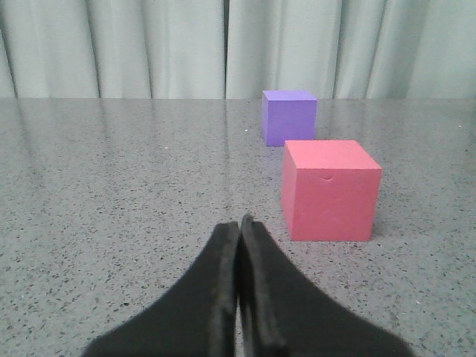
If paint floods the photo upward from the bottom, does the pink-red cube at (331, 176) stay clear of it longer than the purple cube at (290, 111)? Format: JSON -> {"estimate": "no"}
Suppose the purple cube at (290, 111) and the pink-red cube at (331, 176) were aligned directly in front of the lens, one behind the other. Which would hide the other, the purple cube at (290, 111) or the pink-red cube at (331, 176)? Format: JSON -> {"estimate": "the pink-red cube"}
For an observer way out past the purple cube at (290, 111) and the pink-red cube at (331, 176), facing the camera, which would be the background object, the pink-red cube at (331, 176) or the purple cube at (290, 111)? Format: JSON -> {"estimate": "the pink-red cube"}
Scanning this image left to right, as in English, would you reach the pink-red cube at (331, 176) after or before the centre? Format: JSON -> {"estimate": "after"}
